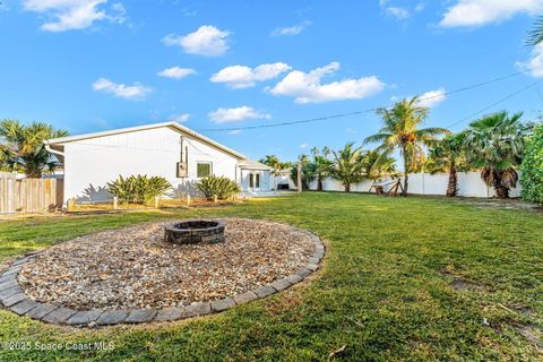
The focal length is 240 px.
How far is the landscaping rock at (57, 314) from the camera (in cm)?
238.5
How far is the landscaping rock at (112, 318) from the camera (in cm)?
233.6
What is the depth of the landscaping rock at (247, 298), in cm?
268.4
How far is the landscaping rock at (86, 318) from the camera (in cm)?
235.2
